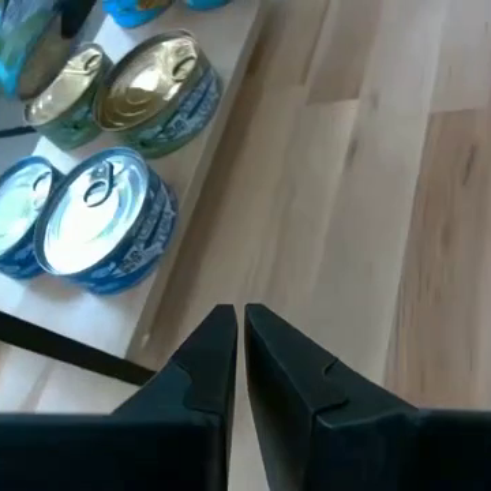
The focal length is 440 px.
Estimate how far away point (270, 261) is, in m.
0.266
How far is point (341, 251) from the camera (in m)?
0.244
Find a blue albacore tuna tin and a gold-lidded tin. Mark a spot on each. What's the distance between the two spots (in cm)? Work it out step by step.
Blue albacore tuna tin: at (108, 217), depth ≈ 24.1 cm
Gold-lidded tin: at (59, 111), depth ≈ 33.2 cm
Offset across the image ≈ 10.4 cm
Depth offset = 33.2 − 24.1 = 9.1 cm
Straight-line distance = √(offset across the image² + depth offset²) = √(10.4² + 9.1²) = 13.8 cm
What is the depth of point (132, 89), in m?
0.291
